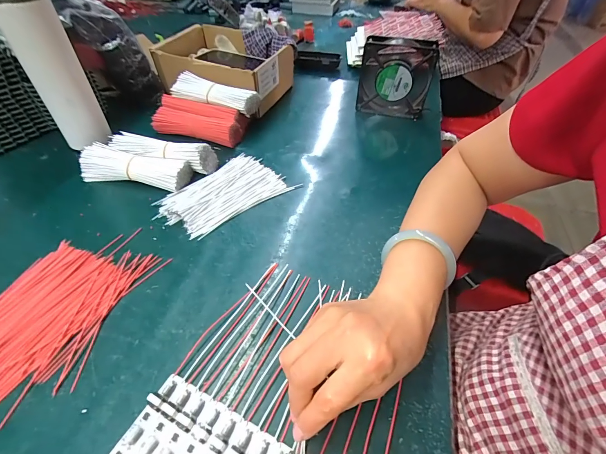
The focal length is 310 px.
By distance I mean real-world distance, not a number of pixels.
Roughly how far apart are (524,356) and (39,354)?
1.431 feet

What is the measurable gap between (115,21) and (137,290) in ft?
1.59

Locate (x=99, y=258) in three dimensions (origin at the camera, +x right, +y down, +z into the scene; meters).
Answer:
(-0.232, 0.036, 0.354)

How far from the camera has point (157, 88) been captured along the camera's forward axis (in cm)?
62.0

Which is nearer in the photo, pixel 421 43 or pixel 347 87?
pixel 421 43

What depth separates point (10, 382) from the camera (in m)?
0.26

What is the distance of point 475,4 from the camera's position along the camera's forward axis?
81.8 centimetres

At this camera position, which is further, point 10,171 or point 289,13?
point 289,13

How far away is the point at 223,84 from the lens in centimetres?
55.2

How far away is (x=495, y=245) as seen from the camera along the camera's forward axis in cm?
56.7

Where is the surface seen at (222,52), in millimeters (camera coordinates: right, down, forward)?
(-182, -394, 706)

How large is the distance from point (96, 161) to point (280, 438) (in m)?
0.43

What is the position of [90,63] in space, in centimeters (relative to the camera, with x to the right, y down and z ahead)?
(-37.7, -29.0, 55.3)

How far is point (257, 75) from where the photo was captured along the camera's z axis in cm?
53.2

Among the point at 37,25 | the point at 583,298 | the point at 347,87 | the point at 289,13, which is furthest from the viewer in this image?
the point at 289,13

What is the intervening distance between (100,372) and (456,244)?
0.35 metres

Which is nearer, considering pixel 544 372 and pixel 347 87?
pixel 544 372

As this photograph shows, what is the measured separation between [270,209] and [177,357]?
0.21m

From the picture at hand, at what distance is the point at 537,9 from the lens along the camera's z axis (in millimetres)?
845

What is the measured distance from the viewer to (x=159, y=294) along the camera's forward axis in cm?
32.4

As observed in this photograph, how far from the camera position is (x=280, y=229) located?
1.279 feet

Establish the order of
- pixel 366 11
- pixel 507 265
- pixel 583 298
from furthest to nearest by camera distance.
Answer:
pixel 366 11 > pixel 507 265 > pixel 583 298

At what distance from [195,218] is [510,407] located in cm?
37.4
